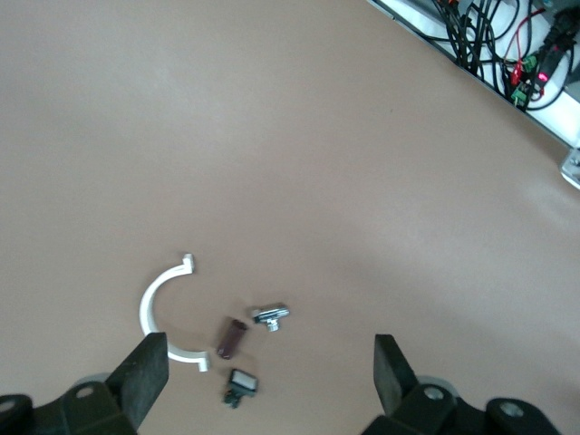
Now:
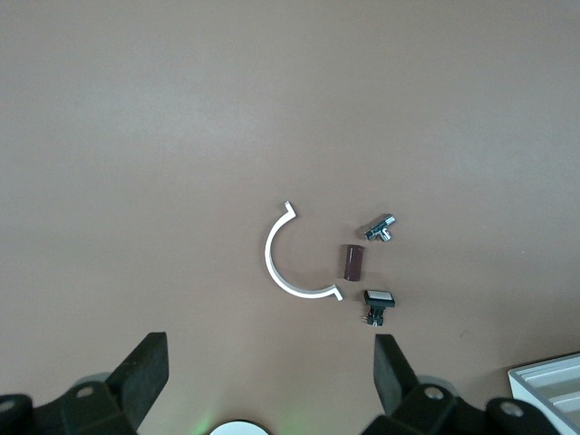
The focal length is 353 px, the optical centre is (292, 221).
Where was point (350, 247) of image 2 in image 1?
[234, 323]
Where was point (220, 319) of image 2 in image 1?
[70, 343]
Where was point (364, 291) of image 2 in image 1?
[232, 369]
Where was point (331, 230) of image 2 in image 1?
[222, 298]
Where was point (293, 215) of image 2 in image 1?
[189, 270]
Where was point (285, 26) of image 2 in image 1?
[259, 83]
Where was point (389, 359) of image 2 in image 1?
on the gripper
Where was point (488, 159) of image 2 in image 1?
[397, 292]
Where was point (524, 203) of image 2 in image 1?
[411, 343]
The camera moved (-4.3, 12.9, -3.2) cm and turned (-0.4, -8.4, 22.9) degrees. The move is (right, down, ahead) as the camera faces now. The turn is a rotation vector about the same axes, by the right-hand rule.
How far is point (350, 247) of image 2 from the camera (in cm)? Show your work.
In image 1: (234, 323)
Lens distortion: small
With the camera's turn undone = (234, 323) rotated by (0.4, 8.4, -22.9) degrees = (328, 324)
Parallax in y = 324 - 247 = 77 px
Pixels from centre = 324 - 221 = 103 px
Depth = (focal length · move down - pixels from centre · move ahead) / parallax = (353 · 12.9 - 103 · (-3.2)) / 77 = (4553.7 - (-329.6)) / 77 = 4883.3 / 77 = 63.4 cm
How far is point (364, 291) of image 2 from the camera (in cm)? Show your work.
In image 1: (232, 369)
Lens distortion: small
With the camera's turn undone = (232, 369) rotated by (0.4, 8.4, -22.9) degrees = (344, 367)
Parallax in y = 367 - 291 = 76 px
Pixels from centre = 367 - 221 = 146 px
Depth = (focal length · move down - pixels from centre · move ahead) / parallax = (353 · 12.9 - 146 · (-3.2)) / 76 = (4553.7 - (-467.2)) / 76 = 5020.9 / 76 = 66.1 cm
